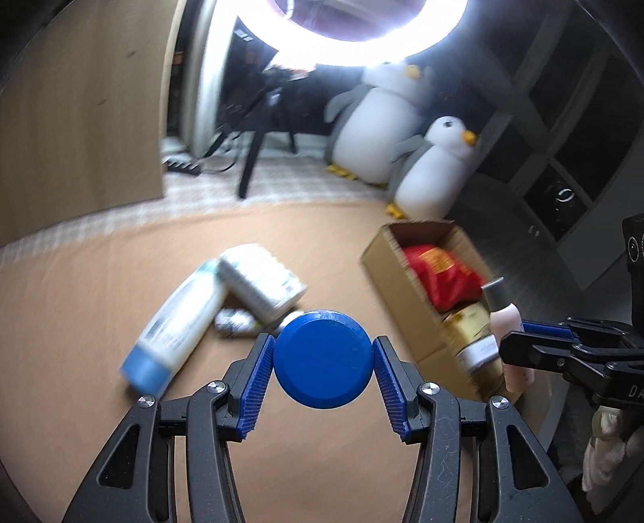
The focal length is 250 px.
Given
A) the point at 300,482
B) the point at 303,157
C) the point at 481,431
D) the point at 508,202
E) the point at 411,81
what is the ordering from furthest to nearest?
the point at 508,202, the point at 303,157, the point at 411,81, the point at 300,482, the point at 481,431

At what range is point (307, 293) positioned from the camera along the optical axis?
0.872ft

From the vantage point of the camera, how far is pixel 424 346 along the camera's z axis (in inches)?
9.27

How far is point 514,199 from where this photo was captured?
102.3 cm

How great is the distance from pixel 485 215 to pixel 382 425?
68.5 cm

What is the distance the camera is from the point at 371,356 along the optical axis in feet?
0.370

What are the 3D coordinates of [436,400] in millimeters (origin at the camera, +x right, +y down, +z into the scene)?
(37, 42, 70)

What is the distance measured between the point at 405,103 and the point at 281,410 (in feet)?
1.542

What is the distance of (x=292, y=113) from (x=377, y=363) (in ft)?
1.617

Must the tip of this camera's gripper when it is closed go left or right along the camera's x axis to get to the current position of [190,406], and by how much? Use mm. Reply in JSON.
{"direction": "left", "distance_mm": 43}

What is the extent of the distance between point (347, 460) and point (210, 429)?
0.580ft

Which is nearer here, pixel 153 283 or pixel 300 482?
pixel 300 482

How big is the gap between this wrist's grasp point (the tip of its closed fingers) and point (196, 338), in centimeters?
12.1

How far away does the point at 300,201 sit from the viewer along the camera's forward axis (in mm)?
357

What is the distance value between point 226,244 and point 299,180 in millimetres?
189

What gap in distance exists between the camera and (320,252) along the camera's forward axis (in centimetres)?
30.7

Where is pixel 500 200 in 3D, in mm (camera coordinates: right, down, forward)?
(757, -321, 841)

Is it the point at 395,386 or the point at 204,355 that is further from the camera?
the point at 204,355

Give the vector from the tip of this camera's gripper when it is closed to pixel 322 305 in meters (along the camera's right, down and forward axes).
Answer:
(-0.002, -0.002, 0.132)

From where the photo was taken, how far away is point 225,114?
0.304 metres

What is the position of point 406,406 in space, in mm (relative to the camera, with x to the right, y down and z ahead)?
(27, 43, 70)

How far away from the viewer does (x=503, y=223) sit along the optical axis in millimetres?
676

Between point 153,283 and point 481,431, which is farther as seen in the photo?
point 153,283

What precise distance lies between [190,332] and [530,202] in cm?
174.3

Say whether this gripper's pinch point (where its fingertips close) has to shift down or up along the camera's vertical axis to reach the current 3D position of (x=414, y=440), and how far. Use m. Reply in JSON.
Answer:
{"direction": "down", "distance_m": 0.018}

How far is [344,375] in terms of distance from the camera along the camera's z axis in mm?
108

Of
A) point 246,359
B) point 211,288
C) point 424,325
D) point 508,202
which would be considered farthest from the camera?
point 508,202
